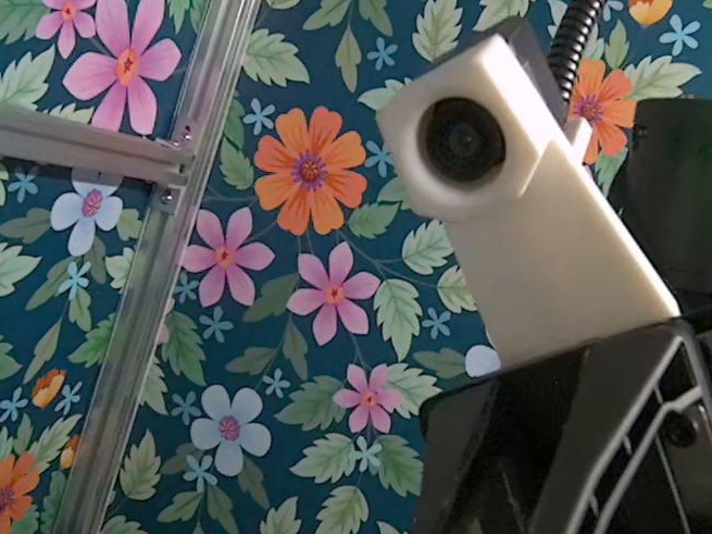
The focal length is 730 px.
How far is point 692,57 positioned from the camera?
63.0 cm

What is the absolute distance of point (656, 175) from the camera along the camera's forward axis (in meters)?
0.238

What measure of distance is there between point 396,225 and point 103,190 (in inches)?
10.47

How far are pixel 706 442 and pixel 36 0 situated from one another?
55.4 centimetres

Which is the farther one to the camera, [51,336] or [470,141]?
[51,336]

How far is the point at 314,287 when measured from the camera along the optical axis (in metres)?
0.749

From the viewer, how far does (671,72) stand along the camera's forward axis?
0.636 m

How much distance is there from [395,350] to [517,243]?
21.80 inches

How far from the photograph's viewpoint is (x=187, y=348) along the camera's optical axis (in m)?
0.793

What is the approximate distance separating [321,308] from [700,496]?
2.003 feet

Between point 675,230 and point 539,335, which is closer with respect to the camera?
point 539,335

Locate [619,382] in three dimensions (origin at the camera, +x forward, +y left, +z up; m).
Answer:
(0.149, -0.057, -0.023)

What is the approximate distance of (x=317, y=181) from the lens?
2.446 ft

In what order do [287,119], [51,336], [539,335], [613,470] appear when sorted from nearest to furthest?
[613,470] < [539,335] < [51,336] < [287,119]

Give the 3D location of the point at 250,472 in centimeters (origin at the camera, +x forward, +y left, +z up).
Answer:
(77.4, 10.3, -20.0)

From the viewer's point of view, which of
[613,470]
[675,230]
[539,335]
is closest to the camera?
[613,470]

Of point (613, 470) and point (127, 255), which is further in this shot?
point (127, 255)

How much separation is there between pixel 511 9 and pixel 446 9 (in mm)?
63

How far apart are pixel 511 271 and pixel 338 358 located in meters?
0.572

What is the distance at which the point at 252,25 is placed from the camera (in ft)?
2.509

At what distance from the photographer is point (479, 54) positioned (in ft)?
0.536

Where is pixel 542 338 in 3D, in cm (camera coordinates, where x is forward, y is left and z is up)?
(17.8, -4.7, -1.7)

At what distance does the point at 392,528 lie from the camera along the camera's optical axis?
0.730 meters
